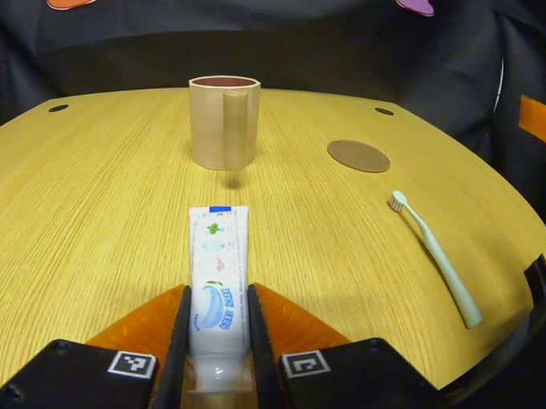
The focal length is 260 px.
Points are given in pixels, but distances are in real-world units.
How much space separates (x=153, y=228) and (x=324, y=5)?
63.9cm

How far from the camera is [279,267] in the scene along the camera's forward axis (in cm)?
17.5

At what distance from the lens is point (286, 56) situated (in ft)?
1.697

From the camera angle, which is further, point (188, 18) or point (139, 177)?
point (188, 18)

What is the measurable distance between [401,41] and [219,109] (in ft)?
2.111

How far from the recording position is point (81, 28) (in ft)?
1.139

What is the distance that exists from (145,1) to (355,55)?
0.540 meters

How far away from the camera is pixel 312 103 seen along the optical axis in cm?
50.5

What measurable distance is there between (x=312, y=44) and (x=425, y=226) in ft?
1.772

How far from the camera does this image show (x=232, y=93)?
191 millimetres

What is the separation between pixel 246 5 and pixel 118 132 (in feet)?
1.437

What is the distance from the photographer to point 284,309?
118mm

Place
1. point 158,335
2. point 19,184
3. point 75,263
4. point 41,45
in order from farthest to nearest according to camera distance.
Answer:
point 41,45 > point 19,184 > point 75,263 > point 158,335

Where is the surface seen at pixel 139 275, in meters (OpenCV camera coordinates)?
(-0.087, 0.056, 0.149)

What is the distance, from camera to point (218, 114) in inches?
8.46

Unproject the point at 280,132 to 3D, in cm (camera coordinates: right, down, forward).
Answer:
(1.3, -11.8, 35.7)

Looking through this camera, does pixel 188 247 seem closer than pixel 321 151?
Yes

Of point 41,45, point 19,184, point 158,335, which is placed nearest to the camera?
point 158,335

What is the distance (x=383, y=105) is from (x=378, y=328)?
2.098 feet

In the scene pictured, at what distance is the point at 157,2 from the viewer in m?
0.363

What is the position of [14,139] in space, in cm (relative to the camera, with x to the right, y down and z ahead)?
(-44.8, -12.6, 26.3)

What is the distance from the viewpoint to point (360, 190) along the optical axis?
0.864ft

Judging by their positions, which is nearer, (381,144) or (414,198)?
(414,198)
